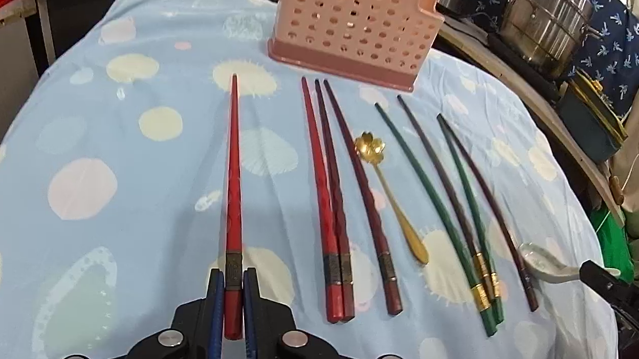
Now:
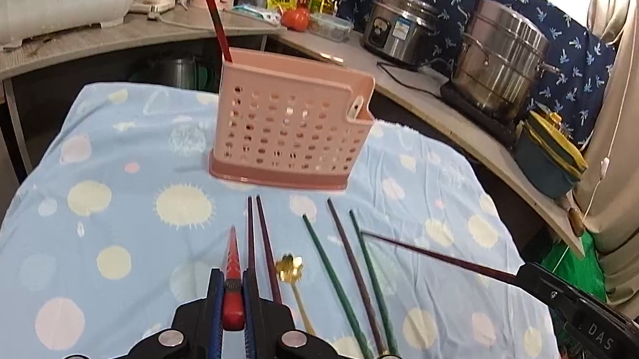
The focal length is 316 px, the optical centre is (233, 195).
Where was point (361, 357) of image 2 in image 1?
[456, 257]
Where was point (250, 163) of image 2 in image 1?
[316, 46]
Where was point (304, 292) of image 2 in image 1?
[388, 174]
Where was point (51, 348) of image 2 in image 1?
[66, 218]
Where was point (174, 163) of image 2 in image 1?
[230, 45]
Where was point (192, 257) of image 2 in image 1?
[258, 123]
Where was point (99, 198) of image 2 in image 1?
[145, 68]
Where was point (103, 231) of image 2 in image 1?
[148, 95]
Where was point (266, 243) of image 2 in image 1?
[341, 121]
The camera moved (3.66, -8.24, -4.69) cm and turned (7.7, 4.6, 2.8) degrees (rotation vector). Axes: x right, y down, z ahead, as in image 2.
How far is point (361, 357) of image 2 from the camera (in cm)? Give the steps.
Match in image 1: (456, 257)
Lens distortion: too large to triangulate
Depth by eye ≈ 24.0 cm
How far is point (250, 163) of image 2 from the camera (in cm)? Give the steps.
Match in image 1: (316, 46)
Lens distortion: too large to triangulate
Depth by eye ≈ 37.3 cm
